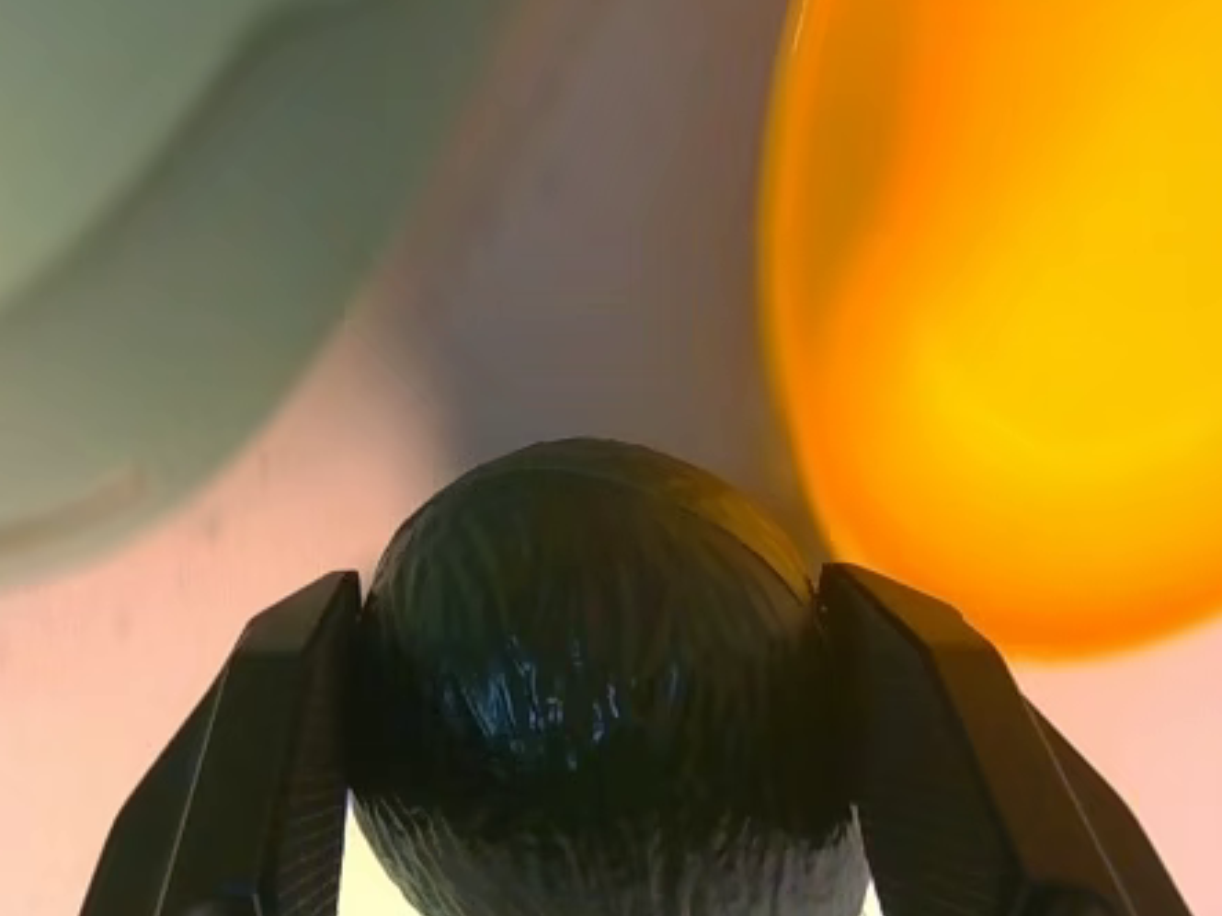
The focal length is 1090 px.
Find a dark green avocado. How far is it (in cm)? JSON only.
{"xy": [597, 776], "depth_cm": 10.1}
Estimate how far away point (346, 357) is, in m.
0.15
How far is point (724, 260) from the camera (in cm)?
15.9
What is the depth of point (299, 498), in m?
0.16
